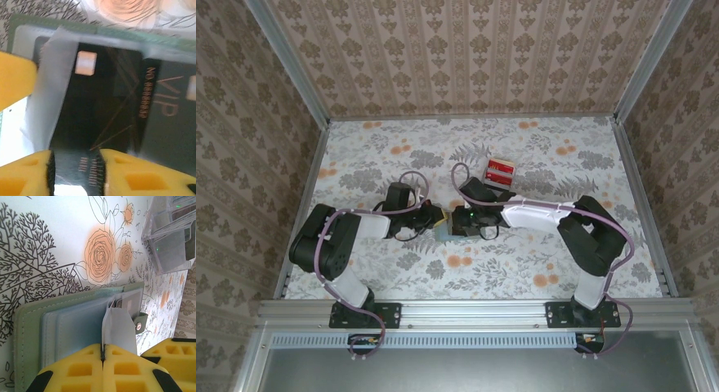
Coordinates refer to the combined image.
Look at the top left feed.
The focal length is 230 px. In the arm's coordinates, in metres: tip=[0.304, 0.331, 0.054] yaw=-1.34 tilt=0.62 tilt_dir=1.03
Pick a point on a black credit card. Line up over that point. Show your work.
Black credit card: pixel (101, 108)
Spot straight below the gripper: (100, 140)
Error right in the image ≈ 0.001 m
Error up in the image ≈ 0.016 m
Image right, in the arm's axes = (cos(yaw), sin(yaw)) = (cos(-1.34), sin(-1.34)) = (0.229, -0.973)
Image up, in the arm's axes = (-sin(yaw), cos(yaw)) = (0.973, 0.229)
Move = error right × image right + error up × image up = 0.001 × (0.229, -0.973) + 0.016 × (0.973, 0.229) = (0.016, 0.003) m
New position = tip + move = (0.304, 0.331) + (0.016, 0.003) = (0.320, 0.334) m
Length of the move = √(0.016² + 0.003²) = 0.016 m
Lined up already (within 0.02 m)? 0.016 < 0.02, so yes
